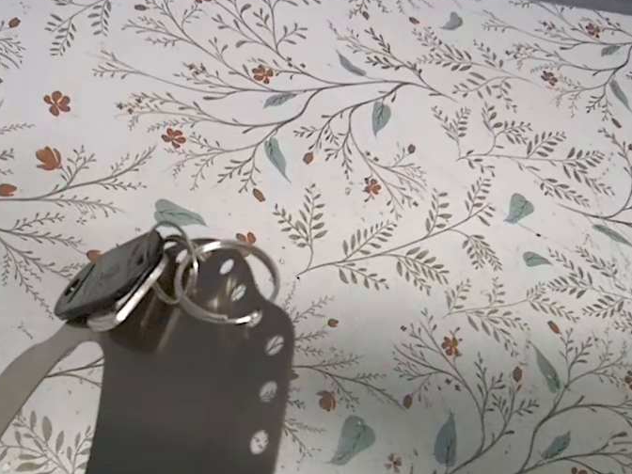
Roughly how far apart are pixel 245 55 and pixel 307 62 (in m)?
0.05

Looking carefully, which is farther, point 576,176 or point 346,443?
point 576,176

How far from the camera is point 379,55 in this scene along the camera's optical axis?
0.52m

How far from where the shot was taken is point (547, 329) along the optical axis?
456 mm

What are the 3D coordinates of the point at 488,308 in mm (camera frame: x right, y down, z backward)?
(109, 47, -444)

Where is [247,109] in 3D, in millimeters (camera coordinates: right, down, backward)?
(-50, -78, -443)

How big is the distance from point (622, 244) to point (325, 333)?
265mm

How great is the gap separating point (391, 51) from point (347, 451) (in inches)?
11.94

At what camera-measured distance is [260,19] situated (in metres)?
0.49

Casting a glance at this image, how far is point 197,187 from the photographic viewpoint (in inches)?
15.58

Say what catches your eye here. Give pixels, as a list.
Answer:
- keyring (118,278)

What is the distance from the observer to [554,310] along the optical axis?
46.6cm

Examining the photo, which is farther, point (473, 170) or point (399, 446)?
point (473, 170)

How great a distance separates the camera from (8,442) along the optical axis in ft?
0.91

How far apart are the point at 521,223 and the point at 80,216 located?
1.026 ft

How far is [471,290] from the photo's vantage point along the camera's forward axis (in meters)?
0.45

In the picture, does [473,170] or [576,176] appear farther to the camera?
[576,176]

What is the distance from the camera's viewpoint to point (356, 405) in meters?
0.37
